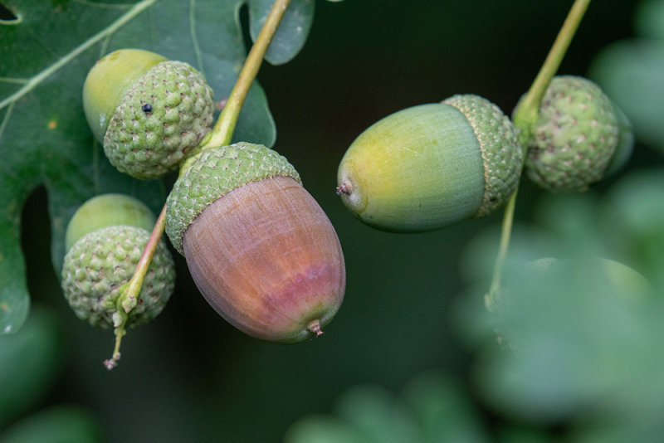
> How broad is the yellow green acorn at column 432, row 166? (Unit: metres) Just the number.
0.017
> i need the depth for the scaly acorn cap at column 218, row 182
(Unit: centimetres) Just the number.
13.5
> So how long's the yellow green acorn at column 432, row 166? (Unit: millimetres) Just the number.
26
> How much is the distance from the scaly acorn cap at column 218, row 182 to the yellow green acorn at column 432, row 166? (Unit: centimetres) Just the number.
3.0
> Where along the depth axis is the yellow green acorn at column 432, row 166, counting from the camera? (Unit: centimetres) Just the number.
14.2
